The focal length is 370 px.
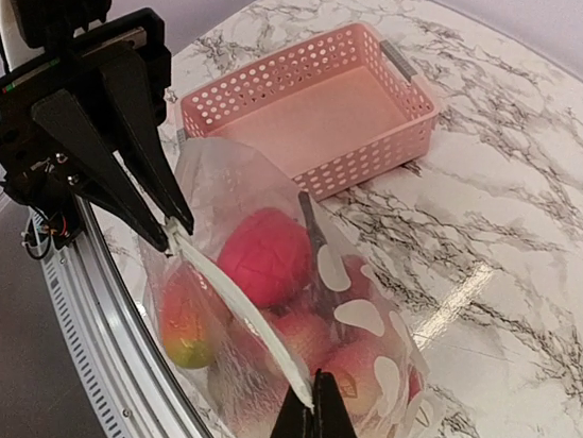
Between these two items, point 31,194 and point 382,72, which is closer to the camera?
point 382,72

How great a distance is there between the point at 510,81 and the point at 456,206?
23.7 cm

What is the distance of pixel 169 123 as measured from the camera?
58.9 cm

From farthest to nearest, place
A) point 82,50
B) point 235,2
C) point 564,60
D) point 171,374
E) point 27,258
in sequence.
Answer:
point 235,2
point 27,258
point 564,60
point 171,374
point 82,50

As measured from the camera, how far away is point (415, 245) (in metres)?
0.392

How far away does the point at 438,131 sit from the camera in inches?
17.55

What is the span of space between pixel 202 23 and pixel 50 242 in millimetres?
557

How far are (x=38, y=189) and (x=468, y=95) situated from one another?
0.687 m

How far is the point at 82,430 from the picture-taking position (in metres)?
0.389

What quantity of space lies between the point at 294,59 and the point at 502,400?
1.633 feet

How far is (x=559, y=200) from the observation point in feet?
1.183

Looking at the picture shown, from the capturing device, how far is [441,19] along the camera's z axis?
540 millimetres

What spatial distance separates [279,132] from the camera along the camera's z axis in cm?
50.9

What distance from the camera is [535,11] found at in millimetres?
424

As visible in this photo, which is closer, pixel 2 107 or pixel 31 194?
pixel 2 107

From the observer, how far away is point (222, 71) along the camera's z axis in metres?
0.613

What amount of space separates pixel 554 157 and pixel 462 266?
20.2cm

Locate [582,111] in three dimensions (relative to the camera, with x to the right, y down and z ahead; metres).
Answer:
(0.421, -0.153, 0.397)

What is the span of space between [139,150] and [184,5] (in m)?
0.708

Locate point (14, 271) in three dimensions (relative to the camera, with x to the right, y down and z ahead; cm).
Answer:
(-52.2, 10.3, 55.1)

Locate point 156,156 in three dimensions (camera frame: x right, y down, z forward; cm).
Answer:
(-5.5, -2.5, 14.2)

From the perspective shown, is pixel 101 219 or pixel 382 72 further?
pixel 101 219

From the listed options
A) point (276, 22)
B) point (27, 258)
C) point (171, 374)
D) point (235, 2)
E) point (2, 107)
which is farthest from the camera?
point (235, 2)
